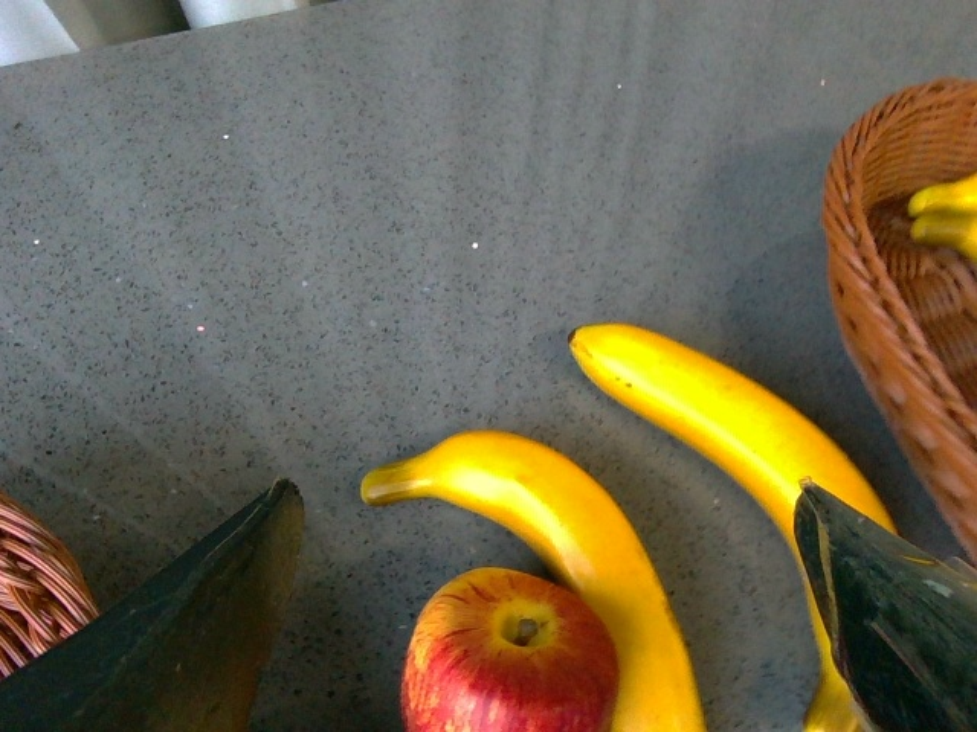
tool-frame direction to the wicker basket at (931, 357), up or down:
Down.
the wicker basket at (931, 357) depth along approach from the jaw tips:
12.7 cm.
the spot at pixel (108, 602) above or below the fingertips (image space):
Below.
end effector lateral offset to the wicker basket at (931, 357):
Right by 16.3 cm.
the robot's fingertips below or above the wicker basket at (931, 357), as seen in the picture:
Below.
